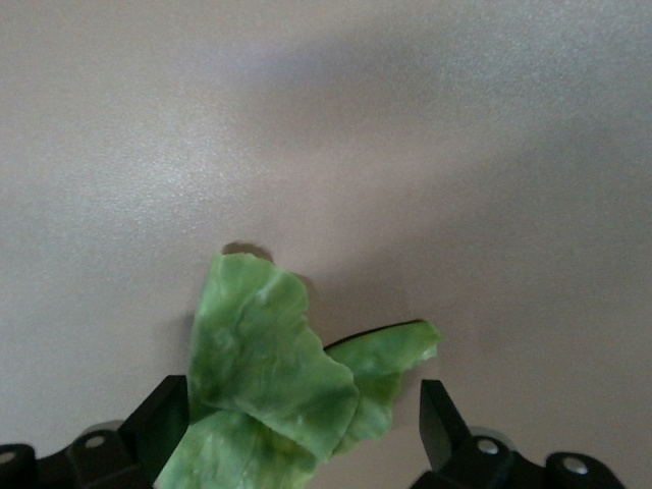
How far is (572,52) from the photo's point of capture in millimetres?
127

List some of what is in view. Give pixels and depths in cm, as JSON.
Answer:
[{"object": "lettuce", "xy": [274, 381], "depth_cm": 13.7}]

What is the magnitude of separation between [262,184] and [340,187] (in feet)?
0.090

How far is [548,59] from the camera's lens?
128mm

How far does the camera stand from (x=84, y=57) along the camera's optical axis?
0.127 m

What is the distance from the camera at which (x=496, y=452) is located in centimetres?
10.2

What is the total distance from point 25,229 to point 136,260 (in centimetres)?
4.0

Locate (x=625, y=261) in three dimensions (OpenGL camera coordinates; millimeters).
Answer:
(111, -5, -146)

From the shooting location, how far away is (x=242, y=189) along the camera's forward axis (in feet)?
0.456

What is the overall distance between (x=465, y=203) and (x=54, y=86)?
0.145 meters

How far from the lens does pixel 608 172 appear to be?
13.8 cm

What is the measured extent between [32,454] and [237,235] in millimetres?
85

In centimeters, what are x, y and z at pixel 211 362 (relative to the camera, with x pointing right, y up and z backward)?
(-4.2, -4.0, -13.9)

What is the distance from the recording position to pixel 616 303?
0.151 m

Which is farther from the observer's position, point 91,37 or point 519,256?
point 519,256

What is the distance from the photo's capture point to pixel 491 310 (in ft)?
0.497
